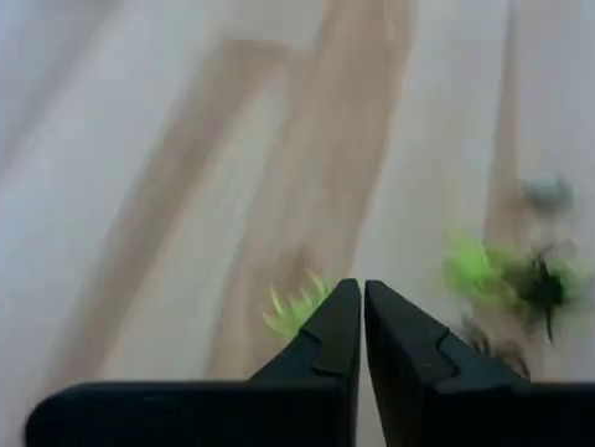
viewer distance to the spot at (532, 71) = 17.6 cm
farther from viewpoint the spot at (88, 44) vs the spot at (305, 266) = The spot at (88, 44)
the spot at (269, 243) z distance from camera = 14.5 cm
